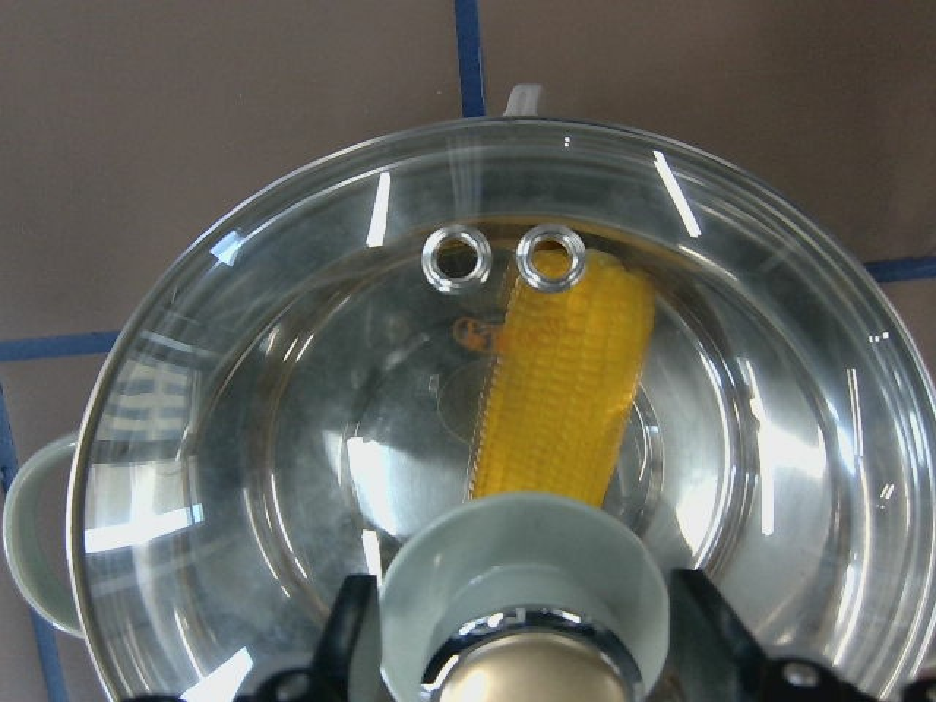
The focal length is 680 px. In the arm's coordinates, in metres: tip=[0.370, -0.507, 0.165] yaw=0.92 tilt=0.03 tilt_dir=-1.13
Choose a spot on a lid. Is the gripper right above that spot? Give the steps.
Lid: pixel (284, 420)
Where the gripper would land: (522, 600)
Error right in the image ≈ -0.085 m
Error up in the image ≈ 0.022 m
Image right, in the arm's axes = (cos(yaw), sin(yaw)) = (cos(0.92), sin(0.92)) = (0.606, 0.796)
Image up, in the arm's axes = (-sin(yaw), cos(yaw)) = (-0.796, 0.606)
Move = error right · image right + error up · image up = -0.085 · (0.606, 0.796) + 0.022 · (-0.796, 0.606) = (-0.069, -0.054) m
Goal = tip + move = (0.370, -0.507) + (-0.069, -0.054) = (0.301, -0.561) m
Length of the move = √((-0.069)² + (-0.054)²) = 0.088 m
Lined up (within 0.02 m)? 0.088 ≥ 0.02, so no
